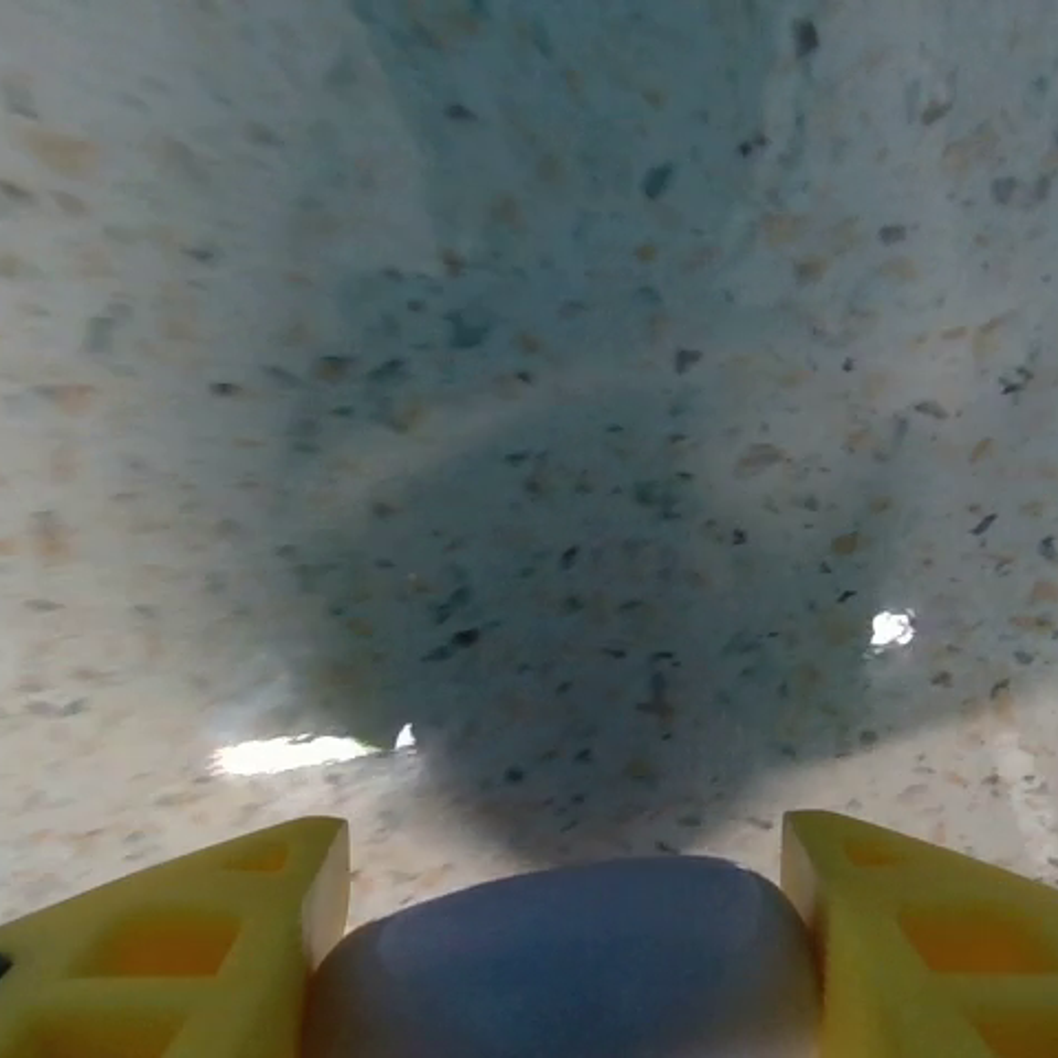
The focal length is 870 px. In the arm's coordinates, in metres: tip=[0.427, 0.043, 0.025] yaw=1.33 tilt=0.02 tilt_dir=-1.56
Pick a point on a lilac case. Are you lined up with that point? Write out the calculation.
Lilac case: at (560, 959)
Spot straight below the gripper: (566, 784)
Error right in the image ≈ 0.000 m
Error up in the image ≈ 0.011 m (measured parallel to the ground, though from here the point appears below the landing spot)
Image right, in the arm's axes = (cos(yaw), sin(yaw)) = (cos(1.33), sin(1.33)) = (0.238, 0.971)
Image up, in the arm's axes = (-sin(yaw), cos(yaw)) = (-0.971, 0.238)
Move = error right · image right + error up · image up = 0.000 · (0.238, 0.971) + 0.011 · (-0.971, 0.238) = (-0.011, 0.003) m
Goal = tip + move = (0.427, 0.043) + (-0.011, 0.003) = (0.416, 0.046) m
Length of the move = √((-0.011)² + 0.003²) = 0.011 m
Lined up (within 0.02 m)? 0.011 < 0.02, so yes
